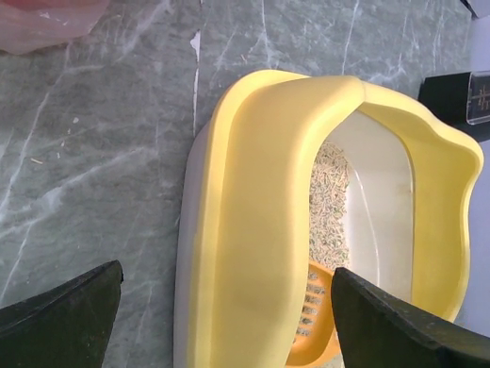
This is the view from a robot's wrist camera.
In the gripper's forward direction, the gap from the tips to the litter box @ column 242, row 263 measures 53mm.
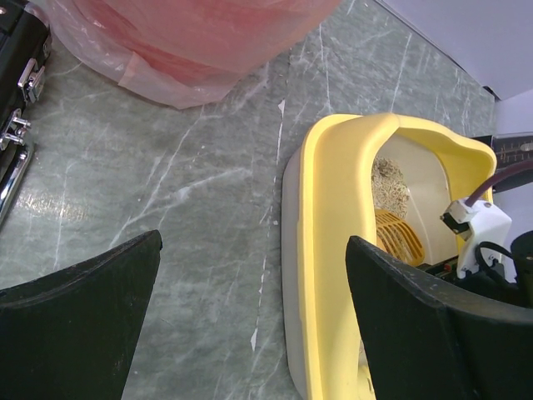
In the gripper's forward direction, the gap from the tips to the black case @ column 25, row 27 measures 182mm.
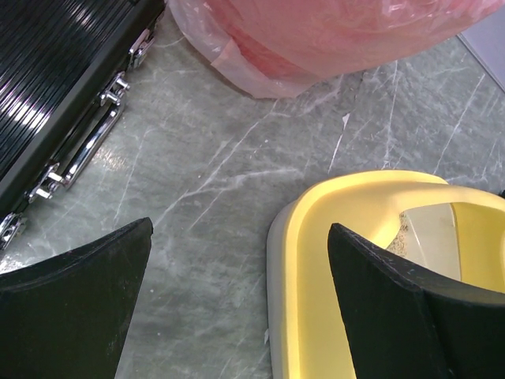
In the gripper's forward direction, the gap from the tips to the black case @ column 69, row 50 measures 144mm.
